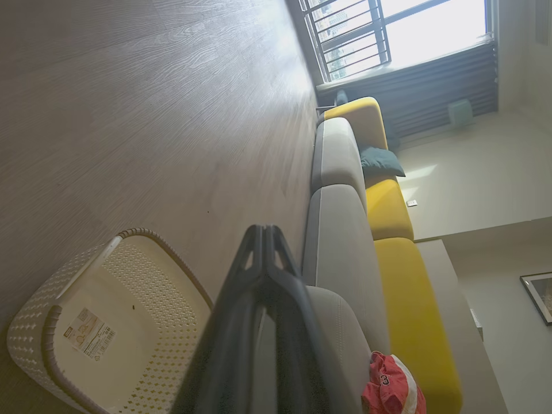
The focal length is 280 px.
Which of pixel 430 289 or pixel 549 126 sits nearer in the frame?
pixel 430 289

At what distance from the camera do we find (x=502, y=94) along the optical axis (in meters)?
3.070

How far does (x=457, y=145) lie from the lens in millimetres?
3050

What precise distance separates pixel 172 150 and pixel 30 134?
340mm

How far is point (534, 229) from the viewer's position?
209.3 centimetres

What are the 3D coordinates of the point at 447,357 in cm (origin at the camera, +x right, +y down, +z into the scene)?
(85.1, 75.1, 139.7)

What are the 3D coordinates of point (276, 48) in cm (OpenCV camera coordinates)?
(0.3, -118.0, 202.4)

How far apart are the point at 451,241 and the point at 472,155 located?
3.733 feet

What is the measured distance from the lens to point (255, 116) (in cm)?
135.3

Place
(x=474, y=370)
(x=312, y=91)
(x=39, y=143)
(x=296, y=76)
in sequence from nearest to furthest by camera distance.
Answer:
(x=39, y=143) < (x=474, y=370) < (x=296, y=76) < (x=312, y=91)

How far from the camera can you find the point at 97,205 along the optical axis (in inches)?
20.45

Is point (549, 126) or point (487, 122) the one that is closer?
point (549, 126)

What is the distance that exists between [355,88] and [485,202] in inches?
72.34

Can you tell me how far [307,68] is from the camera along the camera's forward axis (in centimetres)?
311.1

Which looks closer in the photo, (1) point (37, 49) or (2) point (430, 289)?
(1) point (37, 49)

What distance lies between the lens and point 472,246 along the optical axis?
2.271m

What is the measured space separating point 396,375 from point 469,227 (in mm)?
1964

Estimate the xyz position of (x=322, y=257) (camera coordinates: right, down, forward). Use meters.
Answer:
(0.233, 0.256, 1.444)

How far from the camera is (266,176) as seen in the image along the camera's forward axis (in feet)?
4.368

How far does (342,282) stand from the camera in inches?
50.89

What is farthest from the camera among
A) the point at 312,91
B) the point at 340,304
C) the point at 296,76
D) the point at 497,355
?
the point at 312,91

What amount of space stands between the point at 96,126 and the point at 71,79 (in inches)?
3.75

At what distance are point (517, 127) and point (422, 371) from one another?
2.910 m
